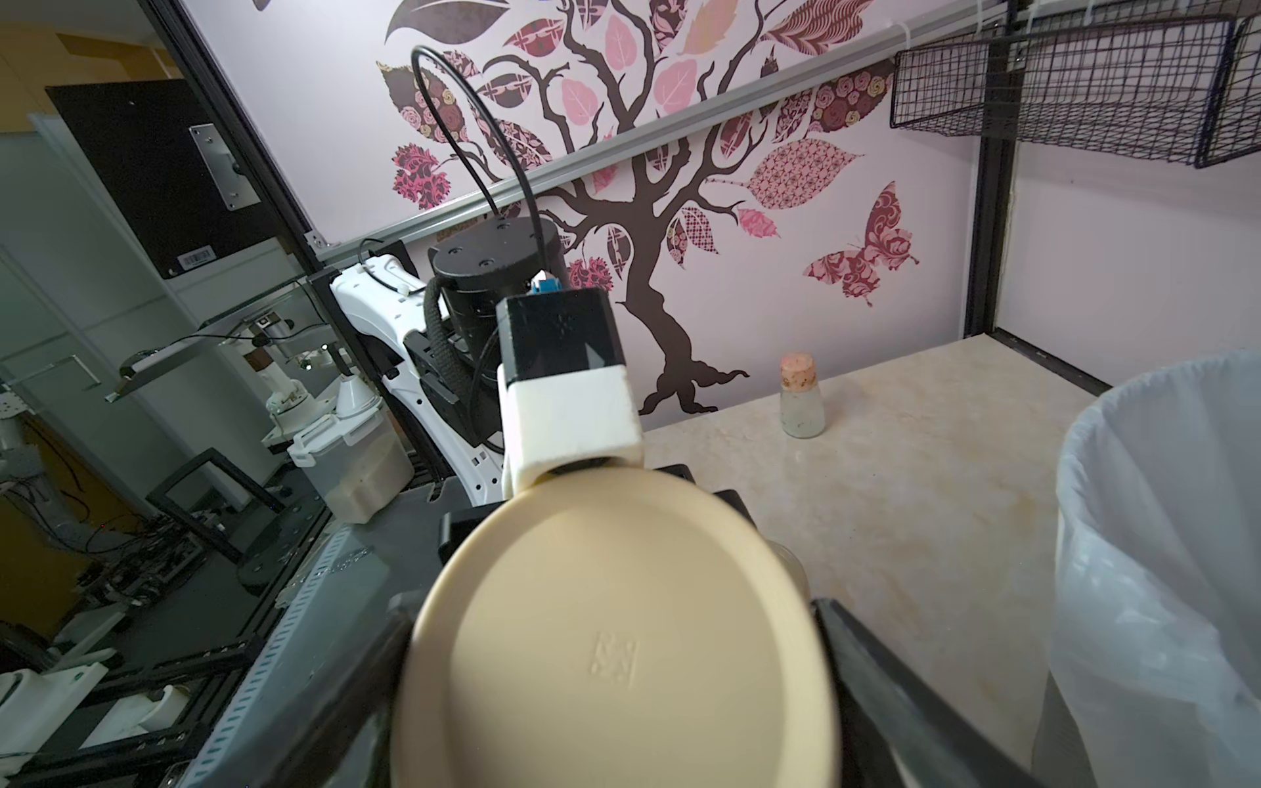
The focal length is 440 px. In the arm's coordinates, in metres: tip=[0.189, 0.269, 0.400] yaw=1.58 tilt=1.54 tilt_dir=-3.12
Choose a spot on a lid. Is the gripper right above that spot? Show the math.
Lid: at (615, 655)
Where the gripper would land: (617, 631)
Gap right in the picture ≈ 0.002 m
Gap up in the picture ≈ -0.009 m
Picture right, in the arm's axes = (cos(yaw), sin(yaw)) = (cos(1.58), sin(1.58)) = (-0.009, 1.000)
Picture up, in the arm's axes = (-sin(yaw), cos(yaw)) = (-1.000, -0.009)
Move = gap right · picture right + gap up · picture up = 0.002 · (-0.009, 1.000) + (-0.009) · (-1.000, -0.009) = (0.009, 0.002) m
Goal = tip + move = (0.189, 0.269) + (0.009, 0.002) = (0.198, 0.271) m
Distance to move = √(0.009² + 0.002²) = 0.009 m
Lined up (within 0.02 m)? 0.009 < 0.02, so yes
